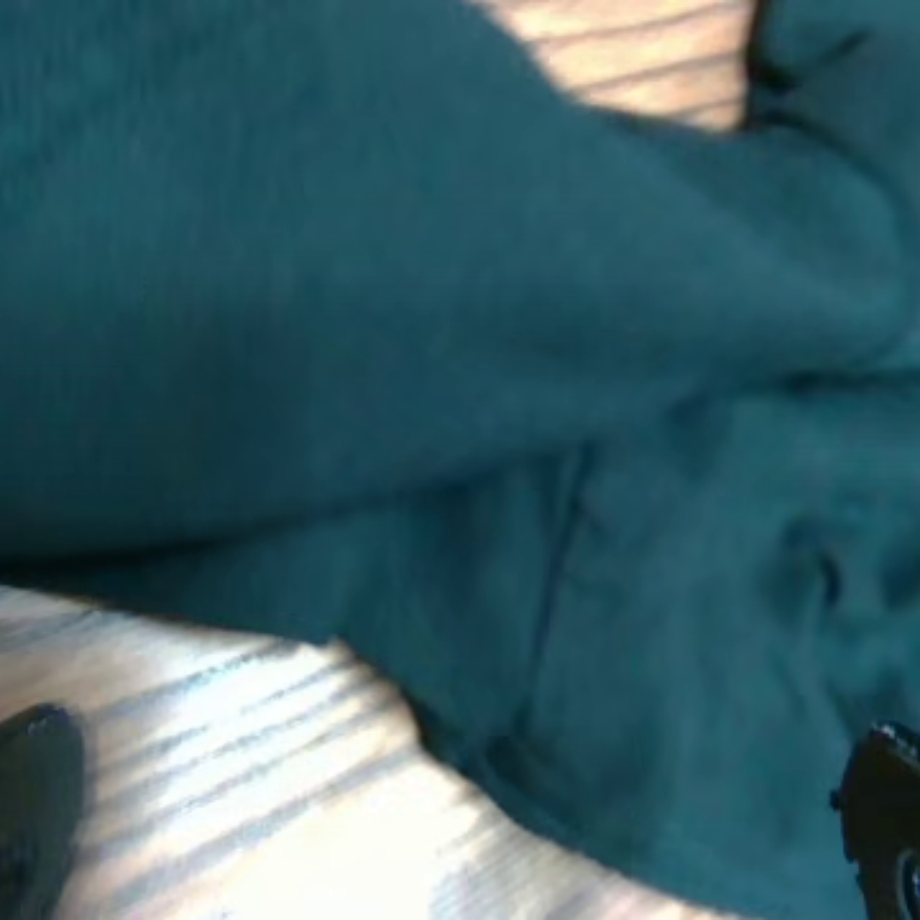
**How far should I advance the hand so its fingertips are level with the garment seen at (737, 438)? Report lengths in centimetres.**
Still 7.3cm.

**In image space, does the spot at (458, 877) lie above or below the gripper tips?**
The spot at (458, 877) appears below the gripper tips in the shot.

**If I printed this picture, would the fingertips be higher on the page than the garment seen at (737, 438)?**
No.

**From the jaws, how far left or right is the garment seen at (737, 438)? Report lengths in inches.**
It's 2.0in right.

